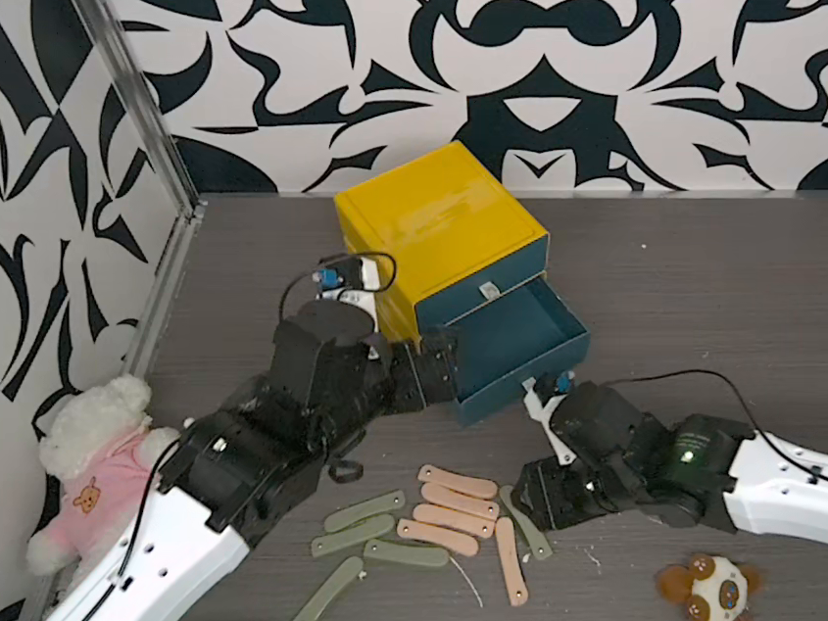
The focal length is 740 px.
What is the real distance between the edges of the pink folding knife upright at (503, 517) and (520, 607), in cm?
9.8
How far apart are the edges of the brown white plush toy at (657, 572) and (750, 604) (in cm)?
10.2
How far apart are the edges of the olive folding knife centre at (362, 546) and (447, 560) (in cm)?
10.0
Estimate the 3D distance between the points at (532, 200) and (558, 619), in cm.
68.2
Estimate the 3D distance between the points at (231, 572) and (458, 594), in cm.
41.7
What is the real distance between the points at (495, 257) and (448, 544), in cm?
34.1
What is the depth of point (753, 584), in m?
0.82
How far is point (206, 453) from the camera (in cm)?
49.4
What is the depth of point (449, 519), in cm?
88.5
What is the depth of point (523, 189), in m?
1.25
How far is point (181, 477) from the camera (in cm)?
48.8
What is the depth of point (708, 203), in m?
1.24
